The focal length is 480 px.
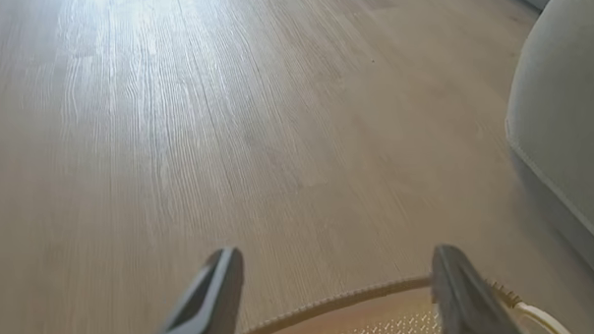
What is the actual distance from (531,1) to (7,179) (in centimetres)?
115.6

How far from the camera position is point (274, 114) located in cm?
92.0

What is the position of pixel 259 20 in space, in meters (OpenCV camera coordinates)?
(-0.091, -0.362, 1.247)

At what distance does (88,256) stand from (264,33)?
69.1cm

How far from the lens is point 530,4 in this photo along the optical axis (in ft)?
4.043

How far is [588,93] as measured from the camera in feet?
1.559

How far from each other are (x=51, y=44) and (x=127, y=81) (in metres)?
0.300

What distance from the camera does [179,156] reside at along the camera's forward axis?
84.6 cm

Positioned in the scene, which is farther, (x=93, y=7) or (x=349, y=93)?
(x=93, y=7)

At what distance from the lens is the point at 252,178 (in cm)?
78.4

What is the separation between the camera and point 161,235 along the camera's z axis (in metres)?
0.705

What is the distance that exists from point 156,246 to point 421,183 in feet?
1.315

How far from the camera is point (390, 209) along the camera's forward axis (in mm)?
706

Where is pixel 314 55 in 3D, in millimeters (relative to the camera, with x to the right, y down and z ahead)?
(39, -244, 1090)

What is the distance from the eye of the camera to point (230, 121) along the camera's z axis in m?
0.915

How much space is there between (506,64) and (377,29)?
31.7 cm

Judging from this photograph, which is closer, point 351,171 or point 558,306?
point 558,306

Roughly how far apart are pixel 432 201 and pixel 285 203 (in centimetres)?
22.1

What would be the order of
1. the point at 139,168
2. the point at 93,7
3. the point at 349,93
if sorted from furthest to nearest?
the point at 93,7 → the point at 349,93 → the point at 139,168

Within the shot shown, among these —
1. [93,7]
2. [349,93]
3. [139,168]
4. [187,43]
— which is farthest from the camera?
[93,7]

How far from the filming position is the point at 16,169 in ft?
2.828

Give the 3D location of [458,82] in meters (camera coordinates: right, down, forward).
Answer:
(0.328, -0.173, 0.970)

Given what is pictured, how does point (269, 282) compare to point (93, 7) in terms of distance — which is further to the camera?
point (93, 7)
